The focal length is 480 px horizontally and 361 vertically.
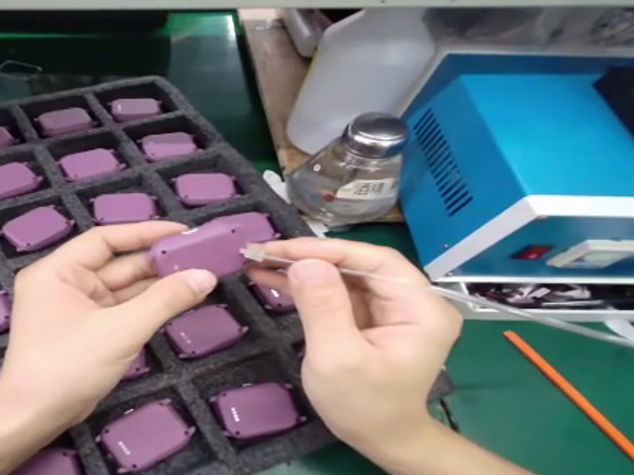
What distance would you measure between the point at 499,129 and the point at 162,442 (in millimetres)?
311

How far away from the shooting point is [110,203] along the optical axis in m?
0.348

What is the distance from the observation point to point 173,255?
0.224m

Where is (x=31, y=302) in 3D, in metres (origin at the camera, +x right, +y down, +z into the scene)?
(-0.123, 0.037, 0.187)

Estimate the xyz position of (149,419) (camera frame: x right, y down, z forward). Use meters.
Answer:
(-0.092, 0.139, 0.253)

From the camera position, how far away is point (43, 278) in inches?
7.55

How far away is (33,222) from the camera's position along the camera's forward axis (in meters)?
0.317

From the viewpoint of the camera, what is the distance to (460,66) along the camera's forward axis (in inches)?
14.91

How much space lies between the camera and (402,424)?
9.19 inches

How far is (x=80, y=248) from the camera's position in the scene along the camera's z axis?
0.207m

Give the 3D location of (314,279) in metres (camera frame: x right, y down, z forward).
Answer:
(-0.002, 0.025, 0.226)

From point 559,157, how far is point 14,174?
36.3 centimetres

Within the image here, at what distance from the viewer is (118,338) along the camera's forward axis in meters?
0.189

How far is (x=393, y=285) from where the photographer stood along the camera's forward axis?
0.764 ft
